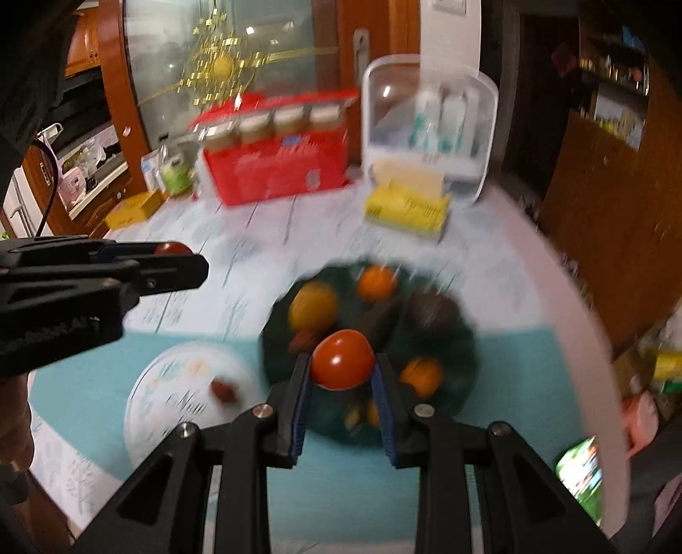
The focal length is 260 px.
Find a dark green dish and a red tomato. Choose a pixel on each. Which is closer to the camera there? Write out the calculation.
Dark green dish: at (455, 353), depth ≈ 25.9 cm
Red tomato: at (344, 358), depth ≈ 10.5 cm
Comparison: 10.5 < 25.9
Answer: red tomato
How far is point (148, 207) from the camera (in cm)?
53.2
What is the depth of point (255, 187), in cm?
48.0
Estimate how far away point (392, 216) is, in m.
0.405
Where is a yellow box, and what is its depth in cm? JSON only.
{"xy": [140, 206], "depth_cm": 50.4}
